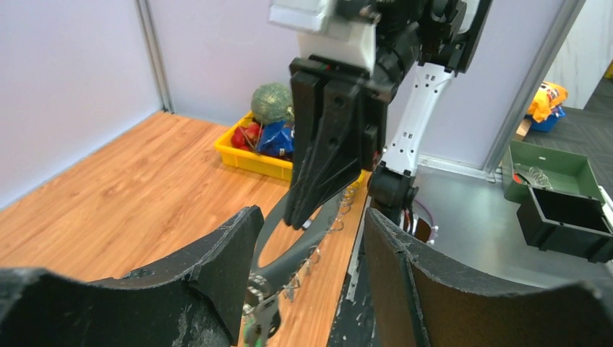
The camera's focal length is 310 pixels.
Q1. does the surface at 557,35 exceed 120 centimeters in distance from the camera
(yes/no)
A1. No

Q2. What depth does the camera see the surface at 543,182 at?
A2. 80.2 centimeters

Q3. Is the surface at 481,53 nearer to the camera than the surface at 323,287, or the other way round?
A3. The surface at 323,287

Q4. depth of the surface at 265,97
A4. 79.9 centimeters

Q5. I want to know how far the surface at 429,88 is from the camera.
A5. 52.8 centimeters

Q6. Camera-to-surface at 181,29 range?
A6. 88.4 centimeters

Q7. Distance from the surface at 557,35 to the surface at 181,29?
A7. 92.0 centimeters

